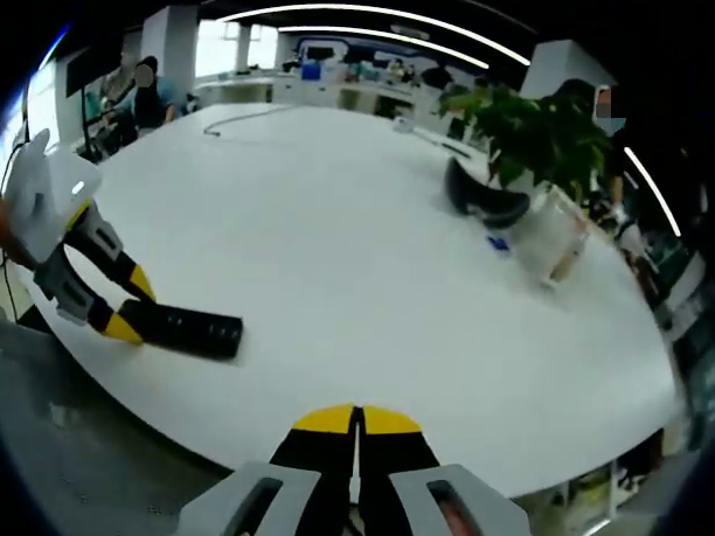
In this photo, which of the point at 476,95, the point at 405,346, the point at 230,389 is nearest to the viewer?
the point at 230,389

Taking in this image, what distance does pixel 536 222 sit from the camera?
322 mm

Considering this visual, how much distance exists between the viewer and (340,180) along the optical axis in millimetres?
422

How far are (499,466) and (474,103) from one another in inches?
24.53

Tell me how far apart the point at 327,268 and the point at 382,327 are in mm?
91

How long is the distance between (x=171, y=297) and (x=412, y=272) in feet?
0.918

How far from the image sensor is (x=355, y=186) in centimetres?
41.8

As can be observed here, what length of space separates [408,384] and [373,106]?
10.075 ft

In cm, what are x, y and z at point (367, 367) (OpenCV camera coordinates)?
(0.9, 8.6, 20.2)

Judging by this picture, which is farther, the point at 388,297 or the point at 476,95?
the point at 476,95

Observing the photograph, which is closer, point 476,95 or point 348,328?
point 348,328

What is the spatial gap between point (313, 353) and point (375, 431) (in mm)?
136

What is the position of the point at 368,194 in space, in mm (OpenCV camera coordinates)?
(19, -125, 405)

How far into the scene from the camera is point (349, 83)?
6.786ft

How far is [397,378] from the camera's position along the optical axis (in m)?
0.199

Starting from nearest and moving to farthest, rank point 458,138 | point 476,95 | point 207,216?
point 207,216 → point 476,95 → point 458,138

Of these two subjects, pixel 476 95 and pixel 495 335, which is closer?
pixel 495 335

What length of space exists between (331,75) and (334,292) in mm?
3024

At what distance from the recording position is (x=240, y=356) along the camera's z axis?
185mm

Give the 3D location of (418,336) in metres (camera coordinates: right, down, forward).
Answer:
(0.061, 0.068, 0.232)

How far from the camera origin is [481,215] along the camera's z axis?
1.372ft

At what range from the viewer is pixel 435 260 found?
0.317 metres

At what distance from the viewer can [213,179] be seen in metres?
0.377
